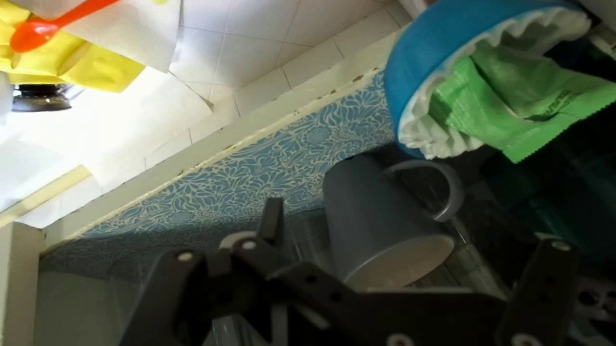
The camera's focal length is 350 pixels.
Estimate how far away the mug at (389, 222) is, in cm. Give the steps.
Real span ≈ 9.4 cm
Edges: (327, 222), (445, 222)
Span in pixels = 445 − 327 = 118 px
Depth = focal length × real span ÷ span in pixels = 350 × 9.4 ÷ 118 = 27.9 cm
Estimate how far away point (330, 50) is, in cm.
64.7
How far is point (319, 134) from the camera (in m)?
0.272
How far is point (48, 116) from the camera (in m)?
0.588
